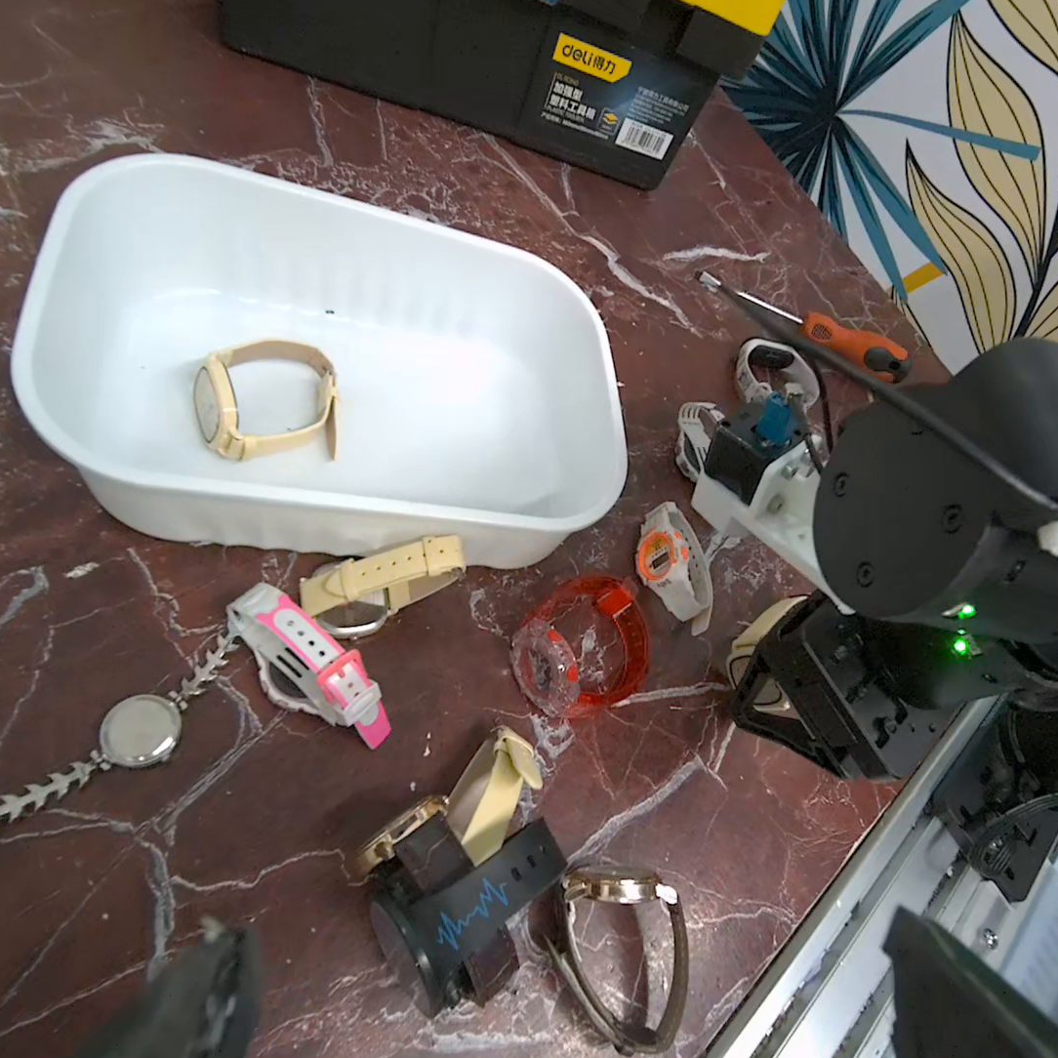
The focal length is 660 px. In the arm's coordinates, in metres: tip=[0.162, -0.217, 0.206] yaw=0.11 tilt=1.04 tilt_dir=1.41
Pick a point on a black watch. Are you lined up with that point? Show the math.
Black watch: pixel (467, 906)
Going straight down, the gripper lands at: (360, 960)
Gap right in the picture ~ 0.024 m
Gap up in the picture ~ 0.014 m
Picture right, in the arm's axes = (cos(yaw), sin(yaw)) = (cos(0.11), sin(0.11)) = (0.994, 0.110)
Picture up, in the arm's axes = (-sin(yaw), cos(yaw)) = (-0.110, 0.994)
Move = gap right * picture right + gap up * picture up = 0.024 * (0.994, 0.110) + 0.014 * (-0.110, 0.994) = (0.022, 0.017) m
New position = tip + move = (0.162, -0.217) + (0.022, 0.017) = (0.184, -0.200) m
Distance to move = sqrt(0.022**2 + 0.017**2) = 0.028 m
Lined up (within 0.02 m)? 0.028 >= 0.02, so no
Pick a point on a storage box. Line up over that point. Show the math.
Storage box: pixel (448, 399)
Going straight down, the gripper lands at: (360, 960)
Gap right in the picture ~ 0.009 m
Gap up in the picture ~ 0.265 m
Picture right, in the arm's axes = (cos(yaw), sin(yaw)) = (cos(0.11), sin(0.11)) = (0.994, 0.110)
Picture up, in the arm's axes = (-sin(yaw), cos(yaw)) = (-0.110, 0.994)
Move = gap right * picture right + gap up * picture up = 0.009 * (0.994, 0.110) + 0.265 * (-0.110, 0.994) = (-0.020, 0.264) m
New position = tip + move = (0.162, -0.217) + (-0.020, 0.264) = (0.142, 0.047) m
Distance to move = sqrt((-0.020)**2 + 0.264**2) = 0.265 m
Lined up before moving (within 0.02 m)? 0.265 >= 0.02, so no
